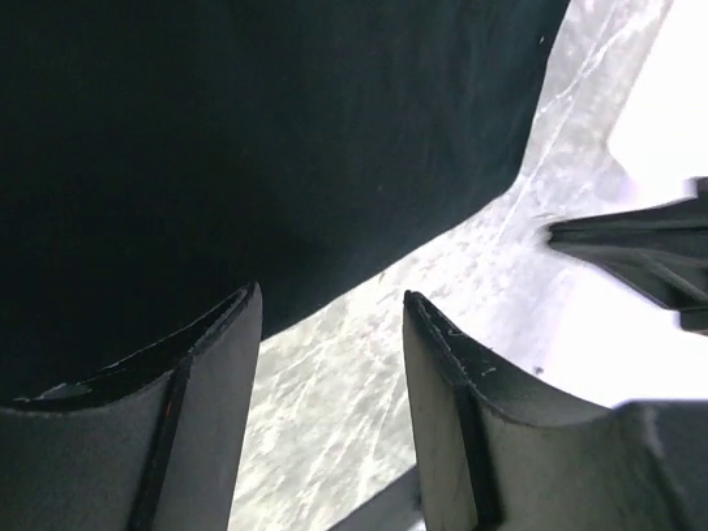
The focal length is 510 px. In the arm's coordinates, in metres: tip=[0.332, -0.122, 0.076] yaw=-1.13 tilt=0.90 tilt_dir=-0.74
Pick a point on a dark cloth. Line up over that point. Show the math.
Dark cloth: at (192, 111)
Where the gripper would land: (235, 244)
Gap right in the picture ≈ -0.007 m
Gap up in the picture ≈ 0.049 m
Picture right, in the arm's axes = (cos(yaw), sin(yaw)) = (cos(-1.13), sin(-1.13)) = (0.427, -0.904)
Picture up, in the arm's axes = (-sin(yaw), cos(yaw)) = (0.904, 0.427)
Move = gap right × picture right + gap up × picture up = -0.007 × (0.427, -0.904) + 0.049 × (0.904, 0.427) = (0.041, 0.027) m
Target = tip + move = (0.332, -0.122) + (0.041, 0.027) = (0.373, -0.095) m
Length of the move = √(0.041² + 0.027²) = 0.049 m
Lined up already (within 0.02 m)? 0.049 ≥ 0.02, so no
